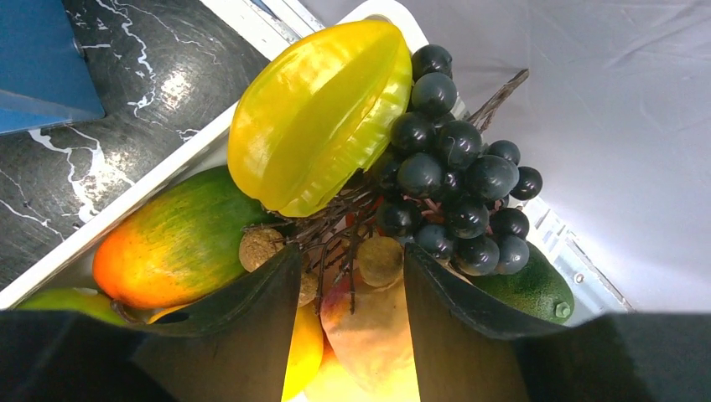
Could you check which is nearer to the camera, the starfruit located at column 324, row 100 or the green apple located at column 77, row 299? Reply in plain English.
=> That's the starfruit.
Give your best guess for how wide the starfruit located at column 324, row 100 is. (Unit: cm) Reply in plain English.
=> Approximately 5.6cm.
